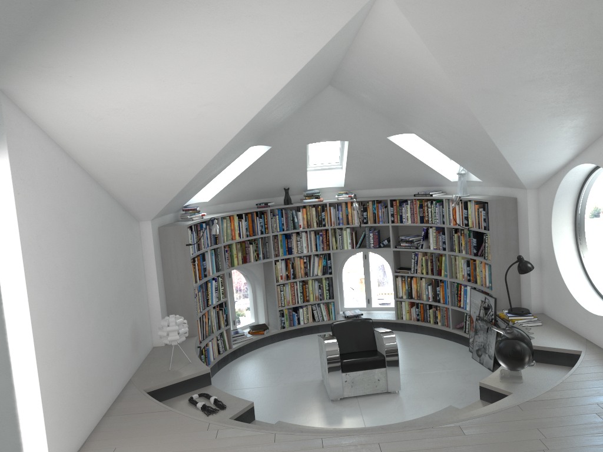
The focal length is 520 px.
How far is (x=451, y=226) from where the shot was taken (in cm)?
713

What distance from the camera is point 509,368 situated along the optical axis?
4789mm

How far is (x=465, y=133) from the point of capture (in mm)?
4886

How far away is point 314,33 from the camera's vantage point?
117 inches

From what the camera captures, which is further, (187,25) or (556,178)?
(556,178)

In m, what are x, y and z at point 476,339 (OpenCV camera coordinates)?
(2.23, 1.65, 6.67)

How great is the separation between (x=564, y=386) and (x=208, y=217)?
4540mm

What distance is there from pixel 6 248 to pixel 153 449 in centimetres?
178

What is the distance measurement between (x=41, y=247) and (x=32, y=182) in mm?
452

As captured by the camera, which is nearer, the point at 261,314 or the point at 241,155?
the point at 241,155

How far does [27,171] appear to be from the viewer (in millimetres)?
3490

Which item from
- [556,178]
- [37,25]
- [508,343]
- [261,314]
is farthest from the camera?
[261,314]

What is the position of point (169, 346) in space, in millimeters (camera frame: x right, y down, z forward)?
(-1526, 1578, 6052)

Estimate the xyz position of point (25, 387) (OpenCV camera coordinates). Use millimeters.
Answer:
(-1804, 1159, 3413)

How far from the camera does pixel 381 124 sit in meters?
6.51

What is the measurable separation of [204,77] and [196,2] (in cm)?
69

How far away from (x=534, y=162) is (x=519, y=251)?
1536mm

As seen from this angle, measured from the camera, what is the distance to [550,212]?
5.79m

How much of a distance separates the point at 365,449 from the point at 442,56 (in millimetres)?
2682

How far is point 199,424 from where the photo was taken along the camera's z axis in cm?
415

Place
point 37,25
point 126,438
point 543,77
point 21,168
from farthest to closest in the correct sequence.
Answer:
1. point 126,438
2. point 543,77
3. point 21,168
4. point 37,25

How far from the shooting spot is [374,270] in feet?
107

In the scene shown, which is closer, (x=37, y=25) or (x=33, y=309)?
(x=37, y=25)
